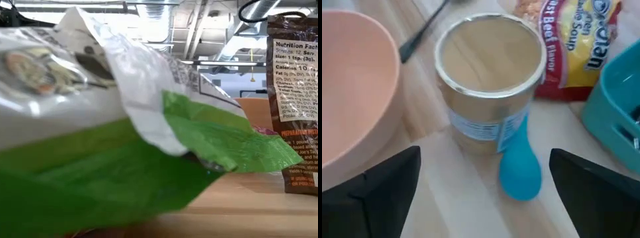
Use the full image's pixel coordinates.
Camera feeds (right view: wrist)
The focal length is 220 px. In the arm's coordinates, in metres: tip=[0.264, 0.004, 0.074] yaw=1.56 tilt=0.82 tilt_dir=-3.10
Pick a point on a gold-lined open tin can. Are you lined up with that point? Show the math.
Gold-lined open tin can: pixel (489, 79)
Spot straight below the gripper: (484, 186)
Error right in the picture: about 0.003 m
Error up in the picture: about 0.036 m
Picture right, in the arm's axes = (cos(yaw), sin(yaw)) = (cos(1.56), sin(1.56)) = (0.011, 1.000)
Picture up, in the arm's axes = (-sin(yaw), cos(yaw)) = (-1.000, 0.011)
Move = error right * picture right + error up * picture up = 0.003 * (0.011, 1.000) + 0.036 * (-1.000, 0.011) = (-0.036, 0.003) m
Target = tip + move = (0.264, 0.004) + (-0.036, 0.003) = (0.228, 0.007) m
Distance to move = sqrt((-0.036)^2 + 0.003^2) = 0.036 m
Lined up (within 0.02 m)? 0.036 >= 0.02, so no
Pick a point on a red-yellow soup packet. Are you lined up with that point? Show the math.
Red-yellow soup packet: pixel (579, 47)
Spot straight below the gripper: (484, 186)
Error right in the picture: about 0.088 m
Error up in the picture: about 0.111 m
Picture right, in the arm's axes = (cos(yaw), sin(yaw)) = (cos(1.56), sin(1.56)) = (0.011, 1.000)
Picture up, in the arm's axes = (-sin(yaw), cos(yaw)) = (-1.000, 0.011)
Move = error right * picture right + error up * picture up = 0.088 * (0.011, 1.000) + 0.111 * (-1.000, 0.011) = (-0.110, 0.089) m
Target = tip + move = (0.264, 0.004) + (-0.110, 0.089) = (0.154, 0.093) m
Distance to move = sqrt((-0.110)^2 + 0.089^2) = 0.141 m
Lined up (within 0.02 m)? 0.141 >= 0.02, so no
